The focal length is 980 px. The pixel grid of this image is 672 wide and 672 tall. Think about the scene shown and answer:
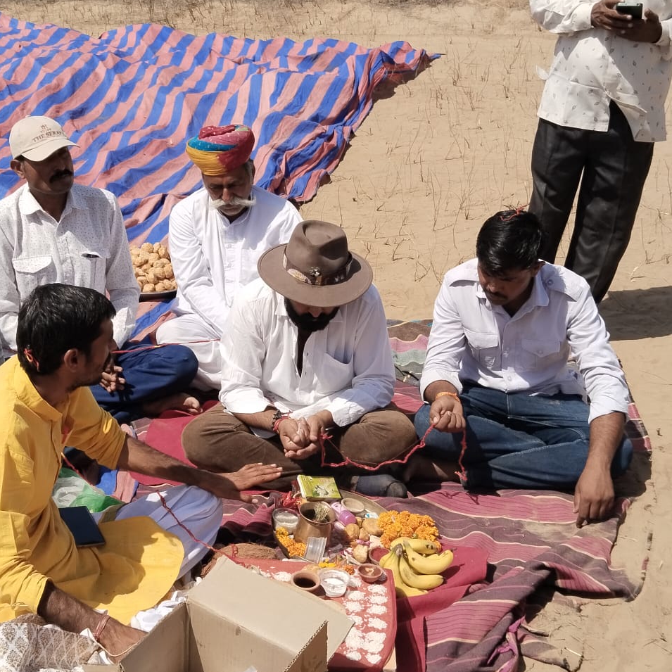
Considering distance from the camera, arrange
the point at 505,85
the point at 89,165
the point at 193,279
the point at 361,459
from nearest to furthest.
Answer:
the point at 361,459 < the point at 193,279 < the point at 89,165 < the point at 505,85

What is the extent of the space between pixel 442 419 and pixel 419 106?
545 cm

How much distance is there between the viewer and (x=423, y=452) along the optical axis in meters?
4.32

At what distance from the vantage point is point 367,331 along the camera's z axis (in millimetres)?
4220

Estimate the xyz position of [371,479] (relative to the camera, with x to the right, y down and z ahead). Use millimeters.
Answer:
(148, 614, 4223)

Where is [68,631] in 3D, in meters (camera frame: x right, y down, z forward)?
(-0.81, 0.89, 2.92)

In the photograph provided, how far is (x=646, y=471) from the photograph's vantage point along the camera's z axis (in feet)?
14.5

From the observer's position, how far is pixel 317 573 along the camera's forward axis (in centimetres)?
342

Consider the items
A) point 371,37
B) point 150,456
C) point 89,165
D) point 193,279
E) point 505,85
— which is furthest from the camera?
point 371,37

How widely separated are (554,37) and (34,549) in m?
9.45

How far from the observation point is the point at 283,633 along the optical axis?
8.96 feet

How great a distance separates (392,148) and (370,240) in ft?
5.48

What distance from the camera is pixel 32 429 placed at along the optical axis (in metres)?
2.87

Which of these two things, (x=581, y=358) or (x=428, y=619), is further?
(x=581, y=358)

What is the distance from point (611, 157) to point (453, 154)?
3001 mm

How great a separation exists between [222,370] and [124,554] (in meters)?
1.40

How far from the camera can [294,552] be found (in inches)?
147

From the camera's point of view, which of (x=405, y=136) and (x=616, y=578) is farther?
(x=405, y=136)

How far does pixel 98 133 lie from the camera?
762cm

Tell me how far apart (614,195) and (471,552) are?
2.29 meters

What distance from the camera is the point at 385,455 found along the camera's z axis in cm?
423

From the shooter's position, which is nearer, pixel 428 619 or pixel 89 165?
pixel 428 619

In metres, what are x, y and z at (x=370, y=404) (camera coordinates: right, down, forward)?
(0.15, 0.30, 4.24)
